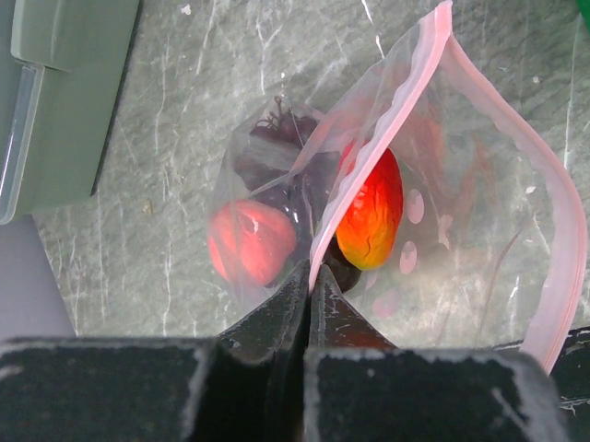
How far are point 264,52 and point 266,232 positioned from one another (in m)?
0.206

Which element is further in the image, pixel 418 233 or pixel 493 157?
pixel 418 233

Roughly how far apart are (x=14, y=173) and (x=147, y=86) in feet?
0.537

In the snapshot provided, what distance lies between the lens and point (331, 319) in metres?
0.089

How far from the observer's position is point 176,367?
3.4cm

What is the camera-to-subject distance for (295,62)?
0.405m

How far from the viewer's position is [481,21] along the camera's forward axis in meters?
0.336

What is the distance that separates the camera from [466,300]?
36.9cm

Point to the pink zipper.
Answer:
(407, 103)

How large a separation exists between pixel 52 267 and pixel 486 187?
55.8 cm

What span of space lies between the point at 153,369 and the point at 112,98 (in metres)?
0.509

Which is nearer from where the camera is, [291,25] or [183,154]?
[291,25]

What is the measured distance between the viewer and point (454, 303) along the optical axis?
37.3cm

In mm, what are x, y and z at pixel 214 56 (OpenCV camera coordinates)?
(-86, -177, 438)

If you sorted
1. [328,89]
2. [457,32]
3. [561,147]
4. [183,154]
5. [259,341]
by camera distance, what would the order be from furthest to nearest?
1. [183,154]
2. [328,89]
3. [457,32]
4. [561,147]
5. [259,341]

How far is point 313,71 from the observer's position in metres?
0.399

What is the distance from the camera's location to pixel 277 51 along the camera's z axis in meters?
0.410

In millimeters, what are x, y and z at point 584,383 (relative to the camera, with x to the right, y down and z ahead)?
(264, 148, 335)
